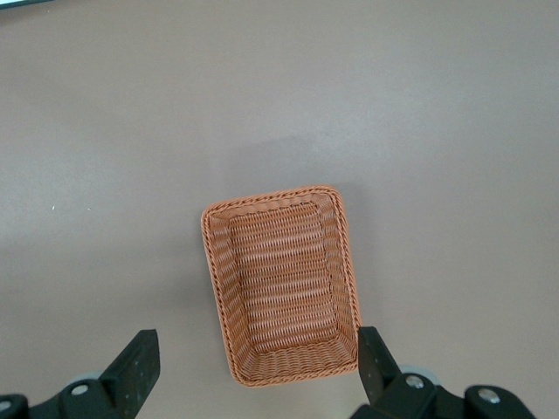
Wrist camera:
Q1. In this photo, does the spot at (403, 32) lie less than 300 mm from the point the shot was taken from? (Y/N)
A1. N

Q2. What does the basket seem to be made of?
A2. It seems to be made of woven wicker or a wicker-like material.

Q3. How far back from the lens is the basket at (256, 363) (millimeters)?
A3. About 632 mm

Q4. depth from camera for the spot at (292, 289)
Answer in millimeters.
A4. About 639 mm

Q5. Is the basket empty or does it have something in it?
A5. It is empty.

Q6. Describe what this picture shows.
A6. An empty, rectangular orange-brown woven basket sits on a plain grey surface, with two black gripper fingers reaching in from the bottom of the view.

